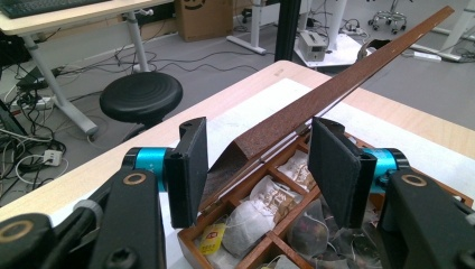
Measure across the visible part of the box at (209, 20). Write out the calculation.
Actual size ≈ 55.0 cm
Endpoints: (177, 20), (232, 20)
Size in the image = 232 − 177 = 55 px
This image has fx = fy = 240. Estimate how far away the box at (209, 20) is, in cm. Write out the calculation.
Depth = focal length × actual size ÷ size in the image = 240 × 55.0 ÷ 55 = 240.0 cm
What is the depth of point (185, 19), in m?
2.276
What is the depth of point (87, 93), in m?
1.747
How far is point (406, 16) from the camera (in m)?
2.675
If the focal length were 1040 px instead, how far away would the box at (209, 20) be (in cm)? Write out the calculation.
Depth = focal length × actual size ÷ size in the image = 1040 × 55.0 ÷ 55 = 1040.0 cm
